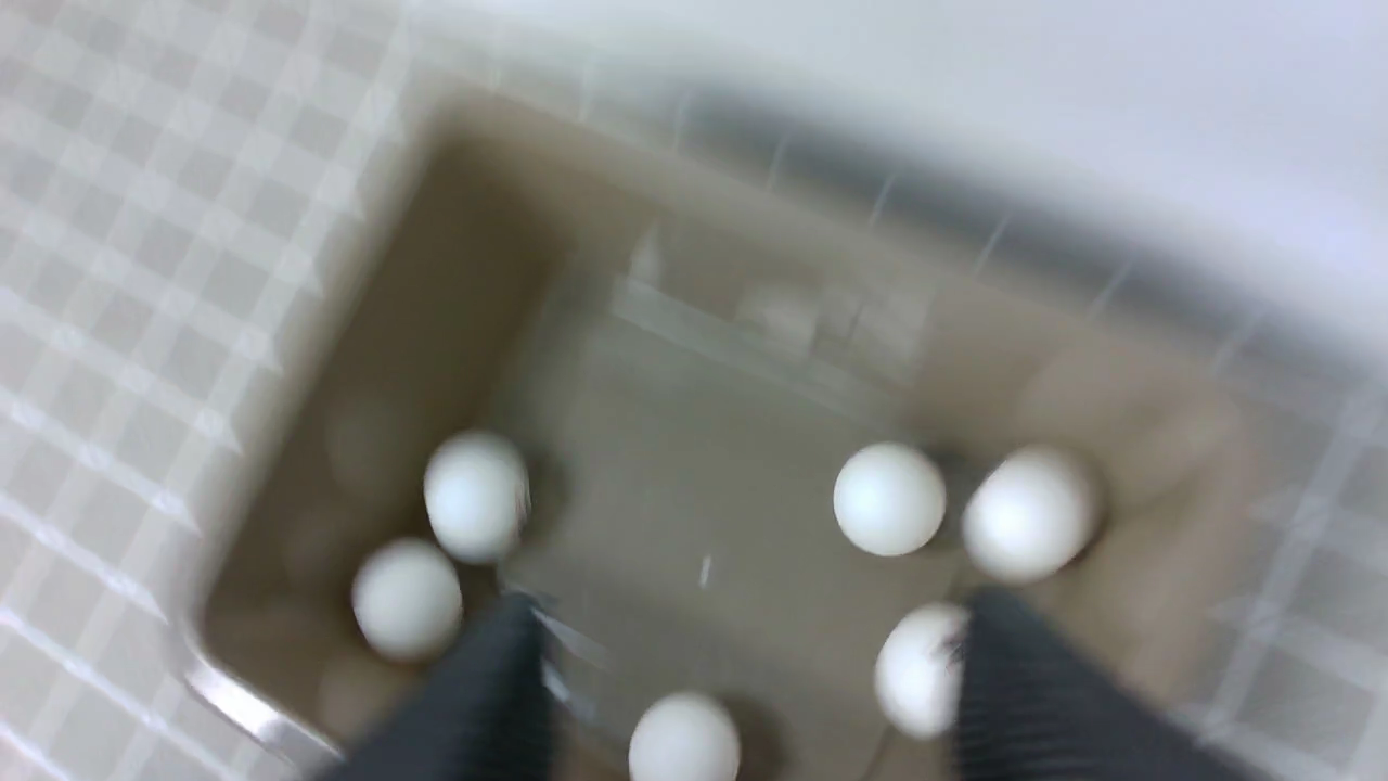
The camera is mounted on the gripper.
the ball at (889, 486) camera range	34.6 centimetres.
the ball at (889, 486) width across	4.0 centimetres.
